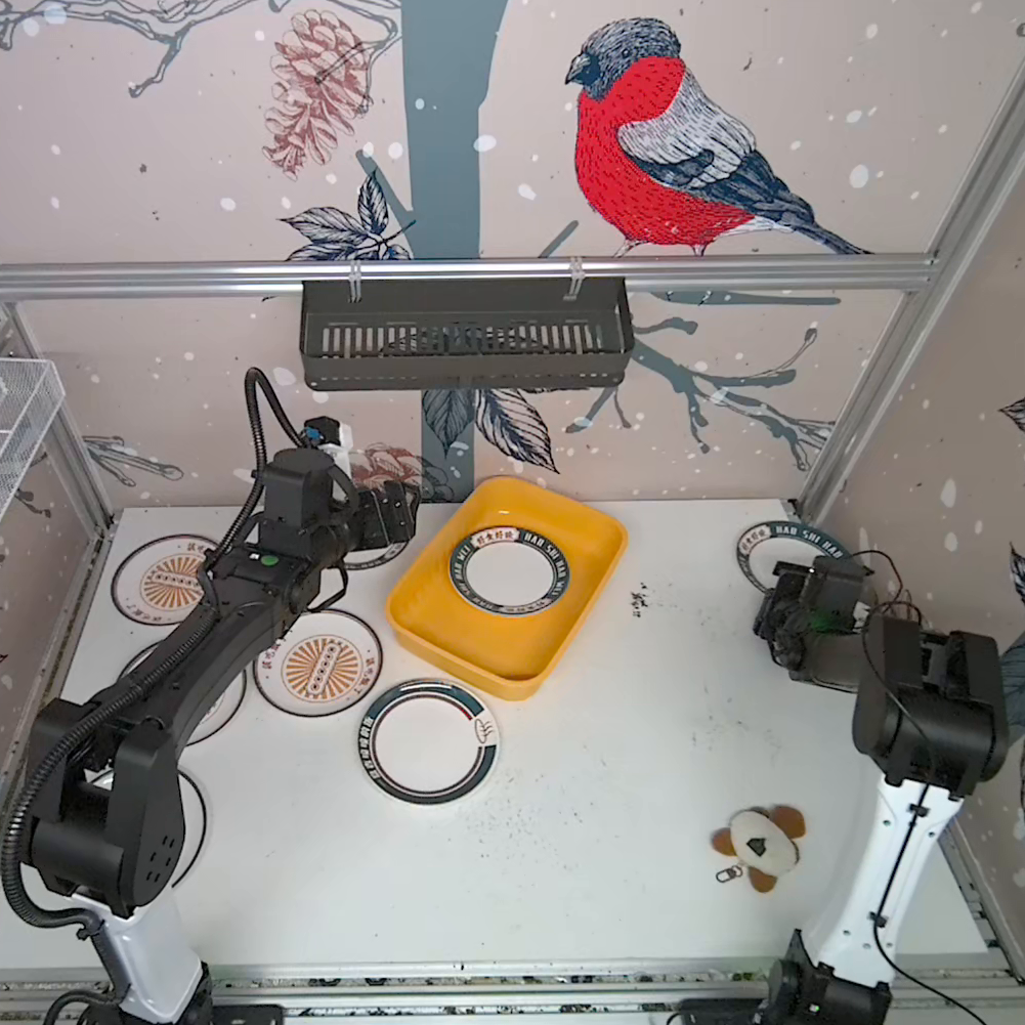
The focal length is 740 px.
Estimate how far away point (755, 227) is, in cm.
92.7
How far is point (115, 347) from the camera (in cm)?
103.9
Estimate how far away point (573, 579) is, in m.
1.12
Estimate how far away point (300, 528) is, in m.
0.68
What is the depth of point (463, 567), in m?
1.12
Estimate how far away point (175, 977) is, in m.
0.62
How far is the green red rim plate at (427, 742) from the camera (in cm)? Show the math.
Edge pixels: (427, 679), (427, 806)
Real size ≈ 16.7 cm
Apparent size = 806 - 679 = 127 px
Distance from the camera = focal length * real size / apparent size = 740 * 16.7 / 127 = 97.3 cm
